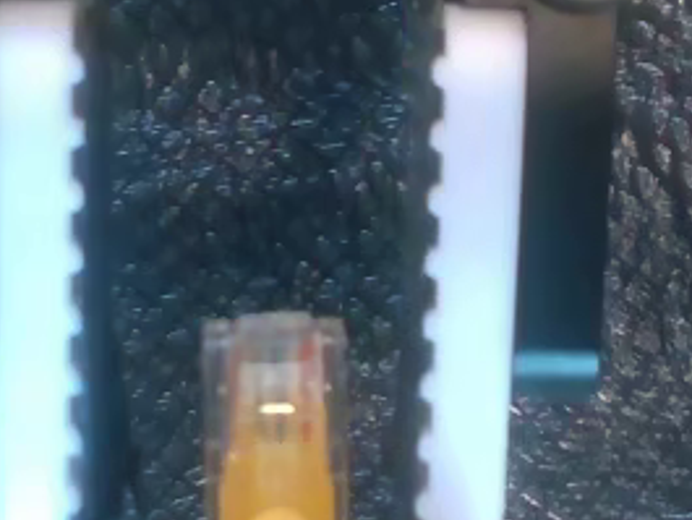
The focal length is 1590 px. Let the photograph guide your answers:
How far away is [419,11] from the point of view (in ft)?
1.54

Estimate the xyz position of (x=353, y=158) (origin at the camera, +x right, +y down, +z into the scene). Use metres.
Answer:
(0.002, -0.030, 0.464)

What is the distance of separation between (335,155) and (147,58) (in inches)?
2.44

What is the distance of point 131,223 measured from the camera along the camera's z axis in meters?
0.46

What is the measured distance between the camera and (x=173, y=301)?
0.46m

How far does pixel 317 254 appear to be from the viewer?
459 mm

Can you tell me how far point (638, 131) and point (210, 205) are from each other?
0.414 feet

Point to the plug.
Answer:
[275,385]

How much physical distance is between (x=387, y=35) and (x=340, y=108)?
2.6 centimetres

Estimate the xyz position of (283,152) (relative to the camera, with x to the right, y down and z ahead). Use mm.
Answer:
(-18, -31, 463)

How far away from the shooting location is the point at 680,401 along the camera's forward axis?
1.495ft

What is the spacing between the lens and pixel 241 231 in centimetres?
46.0

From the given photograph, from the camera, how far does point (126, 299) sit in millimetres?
457

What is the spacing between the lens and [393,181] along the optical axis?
46.2 cm
